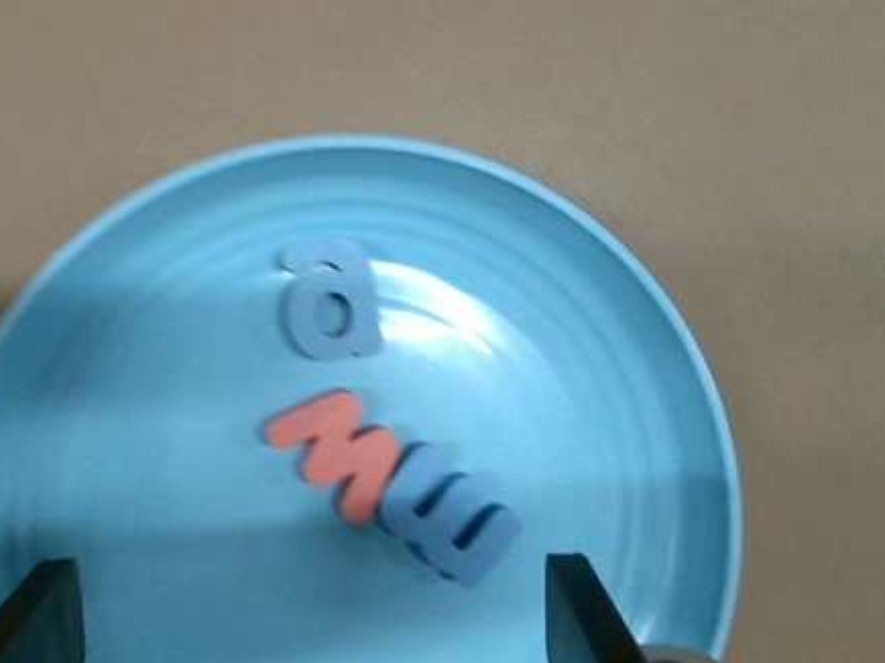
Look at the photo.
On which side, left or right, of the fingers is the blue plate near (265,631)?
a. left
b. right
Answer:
a. left
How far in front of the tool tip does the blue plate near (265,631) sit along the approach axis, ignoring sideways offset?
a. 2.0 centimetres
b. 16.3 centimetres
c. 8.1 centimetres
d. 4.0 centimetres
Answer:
d. 4.0 centimetres
